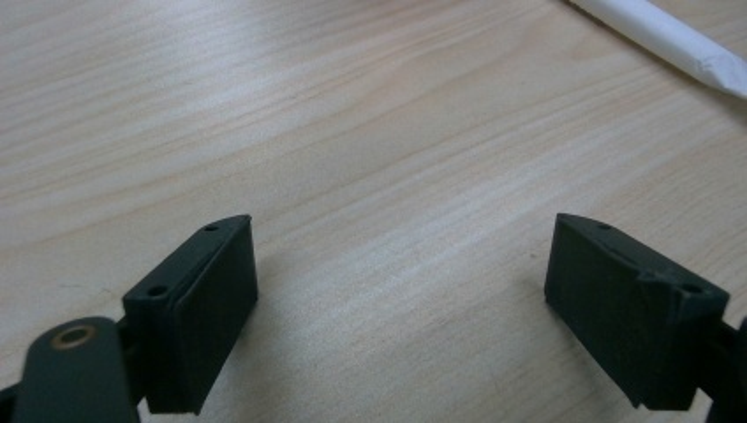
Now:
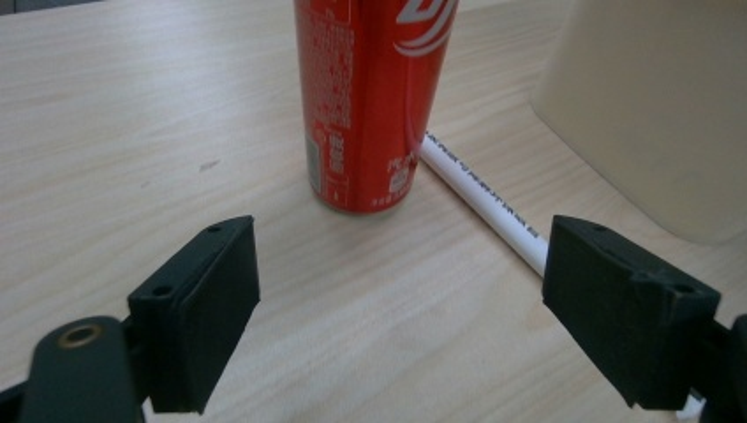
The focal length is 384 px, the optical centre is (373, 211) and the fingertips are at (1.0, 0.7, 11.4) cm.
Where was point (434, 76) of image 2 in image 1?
out of view
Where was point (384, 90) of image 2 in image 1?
out of view
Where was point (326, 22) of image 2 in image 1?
out of view
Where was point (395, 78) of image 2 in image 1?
out of view
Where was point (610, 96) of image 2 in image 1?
out of view
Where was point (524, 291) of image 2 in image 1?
[571, 30]
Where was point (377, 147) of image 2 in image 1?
out of view
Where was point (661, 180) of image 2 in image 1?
out of view
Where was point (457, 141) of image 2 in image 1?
out of view
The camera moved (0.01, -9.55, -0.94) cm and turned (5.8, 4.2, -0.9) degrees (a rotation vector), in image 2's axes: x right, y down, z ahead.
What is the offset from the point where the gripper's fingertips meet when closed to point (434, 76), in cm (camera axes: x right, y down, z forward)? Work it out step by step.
Same point in image 1: out of view, so can't triangulate
Depth ≈ 14.7 cm
Right of the camera = (x − centre x) × depth / focal length = (434 − 373) × 14.7 / 384 = 2.3 cm
Down from the camera = (y − centre y) × depth / focal length = (76 − 211) × 14.7 / 384 = -5.2 cm
Offset = (right, down, depth) − fingertips = (2.3, -5.2, 14.7) − (1.0, 0.7, 11.4) = (1.3, -5.9, 3.3) cm
Between the fingers? no
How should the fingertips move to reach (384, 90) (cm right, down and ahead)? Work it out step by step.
Same point in image 1: out of view, so can't triangulate
Depth ≈ 14.0 cm
Right of the camera = (x − centre x) × depth / focal length = (384 − 373) × 14.0 / 384 = 0.4 cm
Down from the camera = (y − centre y) × depth / focal length = (90 − 211) × 14.0 / 384 = -4.4 cm
Offset = (right, down, depth) − fingertips = (0.4, -4.4, 14.0) − (1.0, 0.7, 11.4) = (-0.6, -5.1, 2.6) cm
Between the fingers? no
